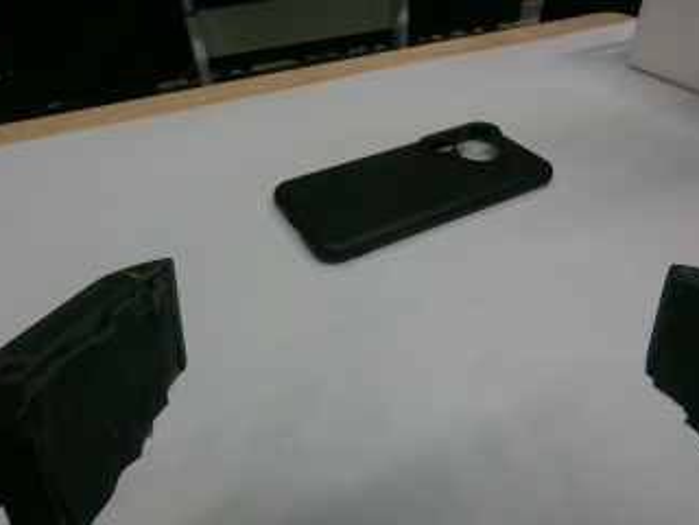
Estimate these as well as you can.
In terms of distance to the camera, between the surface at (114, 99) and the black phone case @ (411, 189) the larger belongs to the surface at (114, 99).
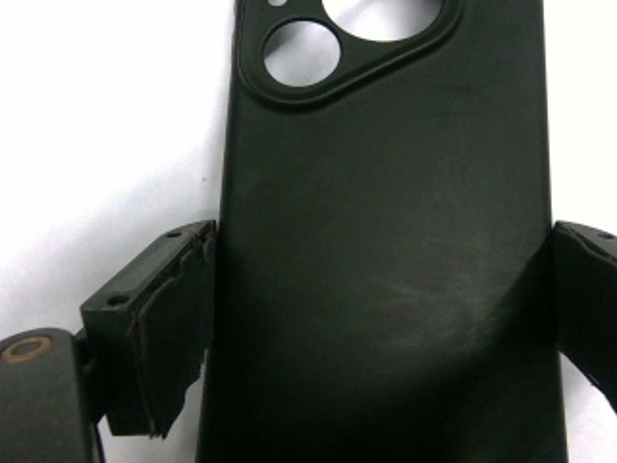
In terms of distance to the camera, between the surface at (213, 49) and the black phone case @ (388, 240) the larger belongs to the surface at (213, 49).
